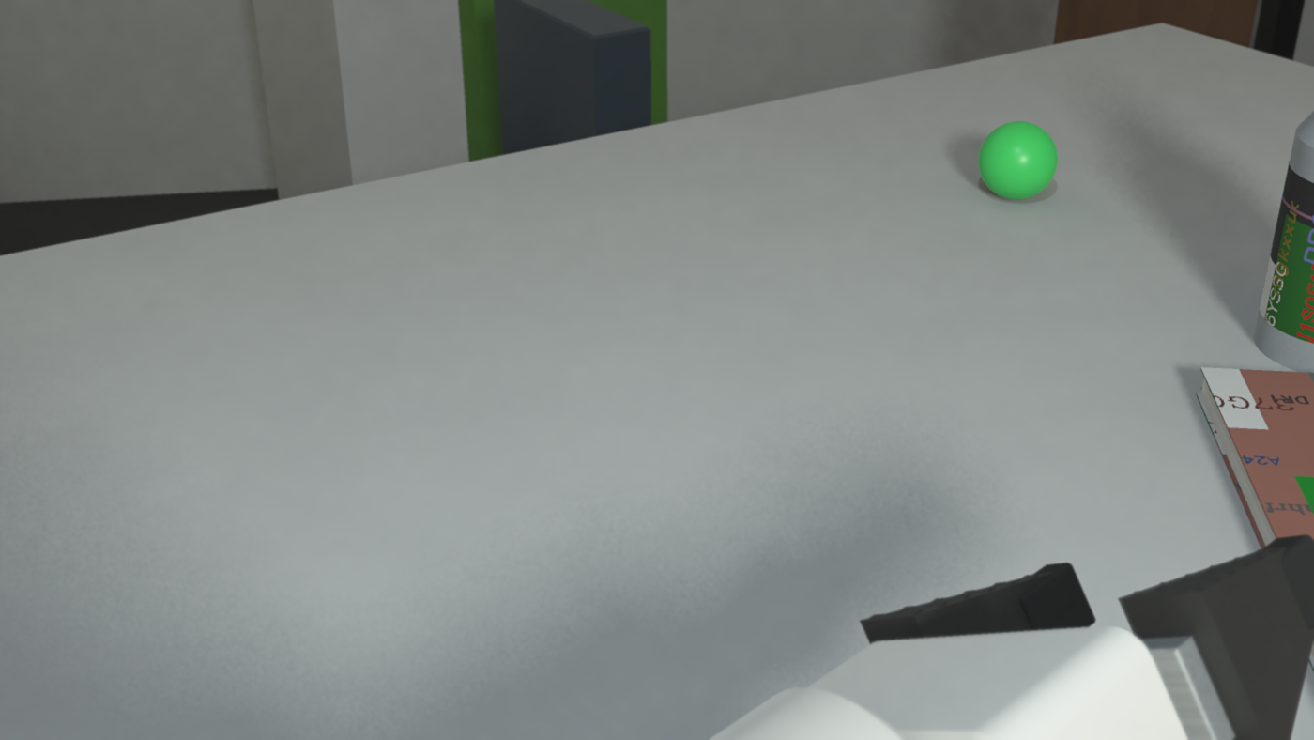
Please give distance of the spot at pixel (1092,460) from the ball at pixel (1017,160). Report lengths in millimetres. -> approx. 264 millimetres
Along the viewing direction, how far away is the spot at pixel (1092,460) in millimetres? -> approx. 584 millimetres
What distance is the ball at pixel (1017,160) from the camera at in millimetres? -> approx. 802 millimetres
What's the camera depth reading for the spot at pixel (1038,638) in millimetres? -> approx. 301 millimetres
Find the depth of the spot at pixel (523,573). Report lengths in millimetres. -> approx. 520 millimetres
